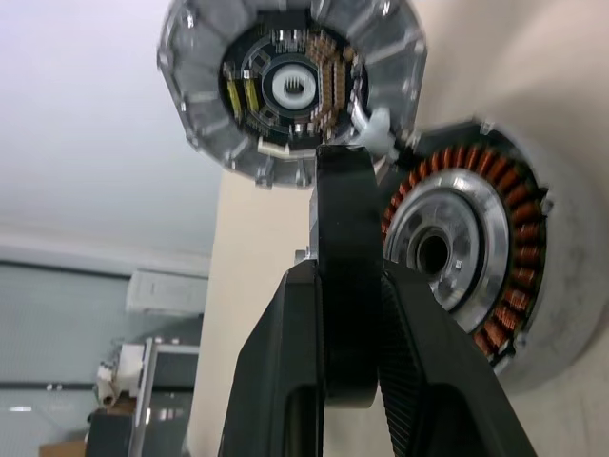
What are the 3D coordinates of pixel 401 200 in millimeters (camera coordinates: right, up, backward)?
(41, 12, -153)

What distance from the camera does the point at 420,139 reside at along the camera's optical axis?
0.462 ft

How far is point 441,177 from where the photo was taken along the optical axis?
5.20 inches

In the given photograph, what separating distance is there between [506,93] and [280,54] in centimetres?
8.5

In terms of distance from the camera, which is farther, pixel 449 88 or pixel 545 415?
pixel 449 88

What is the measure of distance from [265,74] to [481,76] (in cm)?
8.8

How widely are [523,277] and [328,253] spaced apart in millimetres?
56

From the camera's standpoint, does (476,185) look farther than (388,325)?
Yes

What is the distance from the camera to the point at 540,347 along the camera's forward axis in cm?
9.3

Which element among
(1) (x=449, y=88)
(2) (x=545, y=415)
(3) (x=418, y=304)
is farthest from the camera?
(1) (x=449, y=88)

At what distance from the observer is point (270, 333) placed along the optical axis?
0.07m

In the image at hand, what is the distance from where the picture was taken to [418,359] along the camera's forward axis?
2.38 inches

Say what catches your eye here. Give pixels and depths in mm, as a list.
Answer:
- housing (468, 255): 115 mm

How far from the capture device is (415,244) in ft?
0.46

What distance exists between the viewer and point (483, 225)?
11.2 cm

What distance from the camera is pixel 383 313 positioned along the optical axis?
0.263 feet

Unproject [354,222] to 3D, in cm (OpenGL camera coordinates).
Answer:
(1.2, 0.2, -8.4)

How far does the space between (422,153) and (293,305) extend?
9.7cm
